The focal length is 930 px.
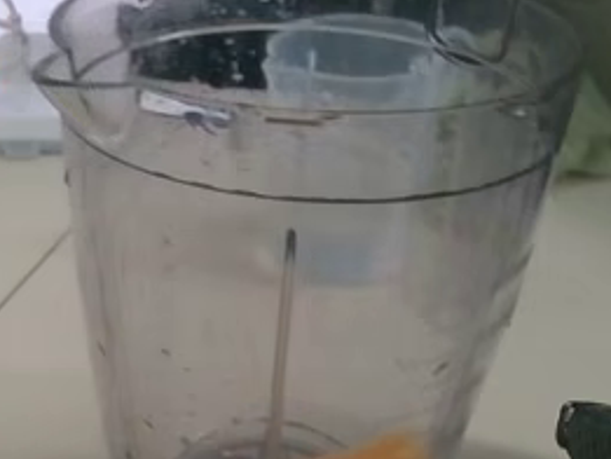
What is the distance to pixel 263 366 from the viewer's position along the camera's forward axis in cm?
21.1

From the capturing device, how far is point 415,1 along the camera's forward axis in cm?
27.0

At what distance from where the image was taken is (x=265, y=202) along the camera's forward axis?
18.6 cm

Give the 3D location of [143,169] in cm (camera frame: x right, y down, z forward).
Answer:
(-3.3, -1.2, 18.9)

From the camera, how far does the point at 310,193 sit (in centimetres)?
18.5

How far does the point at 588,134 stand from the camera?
1.998ft

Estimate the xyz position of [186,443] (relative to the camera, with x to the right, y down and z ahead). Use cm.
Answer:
(-3.0, 5.4, 23.1)

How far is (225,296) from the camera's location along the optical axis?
20.0 centimetres

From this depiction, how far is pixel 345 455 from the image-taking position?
23.6cm

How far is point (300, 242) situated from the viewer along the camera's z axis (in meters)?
0.191

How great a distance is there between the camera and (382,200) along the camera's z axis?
0.185 metres
